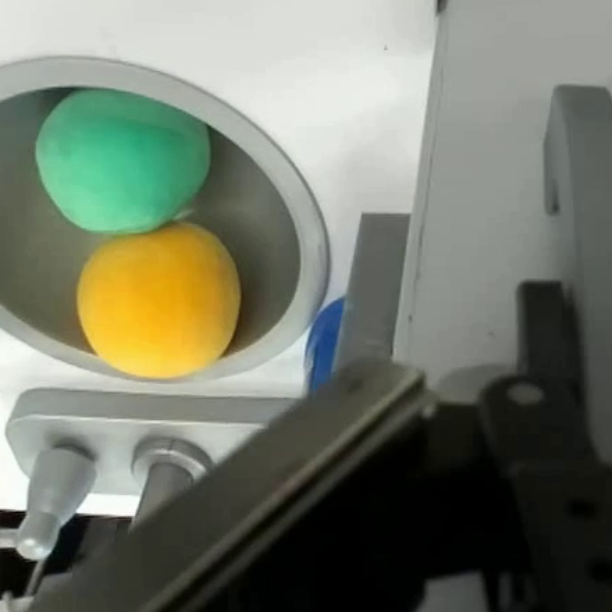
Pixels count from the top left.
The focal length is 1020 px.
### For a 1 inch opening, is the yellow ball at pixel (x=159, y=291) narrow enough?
No

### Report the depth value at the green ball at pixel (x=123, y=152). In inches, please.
15.1 inches

